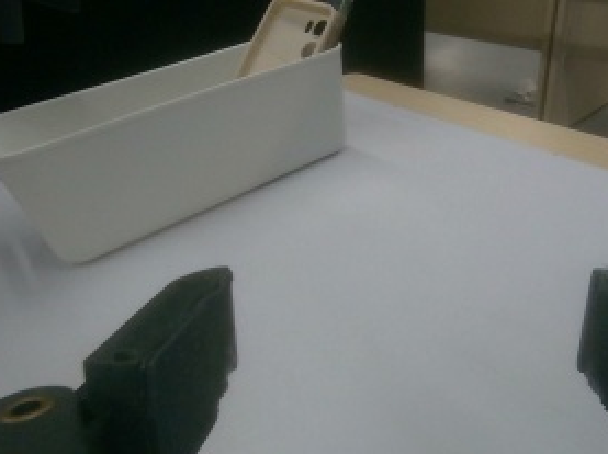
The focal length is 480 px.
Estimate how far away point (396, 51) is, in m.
1.217
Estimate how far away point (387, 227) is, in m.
0.353
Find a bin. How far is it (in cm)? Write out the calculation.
Location: (163, 141)
Edges: (16, 198), (340, 64)
Size in the image = √((340 − 16)² + (198 − 64)²) = 351 px
Physical size ≈ 26.1 cm
Depth = focal length × physical size ÷ size in the image = 480 × 26.1 ÷ 351 = 35.7 cm
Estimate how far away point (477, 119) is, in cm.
53.9
